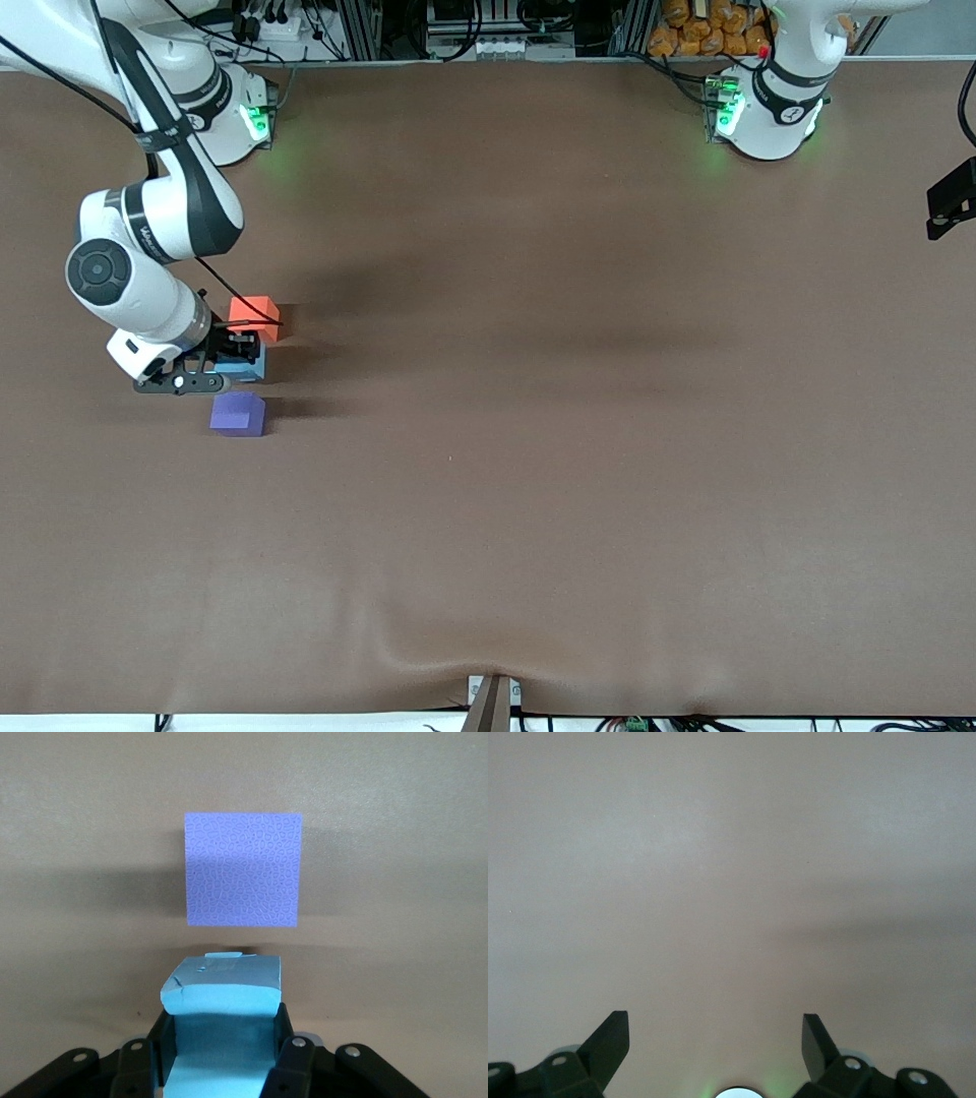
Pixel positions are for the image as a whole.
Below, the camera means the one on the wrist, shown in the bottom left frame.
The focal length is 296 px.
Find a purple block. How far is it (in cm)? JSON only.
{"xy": [242, 870], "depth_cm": 15.0}
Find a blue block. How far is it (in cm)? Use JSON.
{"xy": [220, 999], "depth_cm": 14.0}
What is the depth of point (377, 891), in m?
0.211
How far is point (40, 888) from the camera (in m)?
0.215
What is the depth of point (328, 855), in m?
0.206
